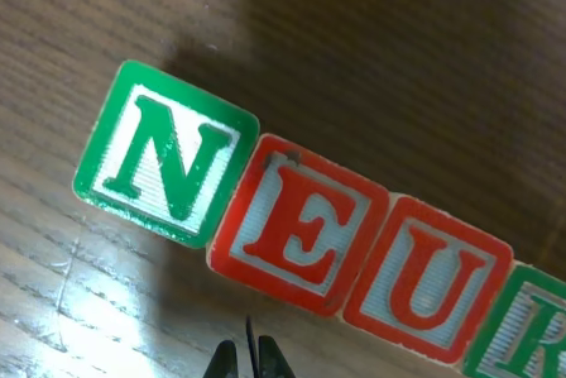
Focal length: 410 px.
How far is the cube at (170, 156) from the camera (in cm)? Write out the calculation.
Actual span ≈ 2.9 cm
Endpoints: (96, 124), (234, 185)
Span in pixels = sqrt((234 - 96)^2 + (185 - 124)^2) = 151 px
Depth = focal length * actual span / span in pixels = 410 * 2.9 / 151 = 7.9 cm
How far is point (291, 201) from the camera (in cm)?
8.3
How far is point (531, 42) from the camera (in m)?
0.112
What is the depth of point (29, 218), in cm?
10.9
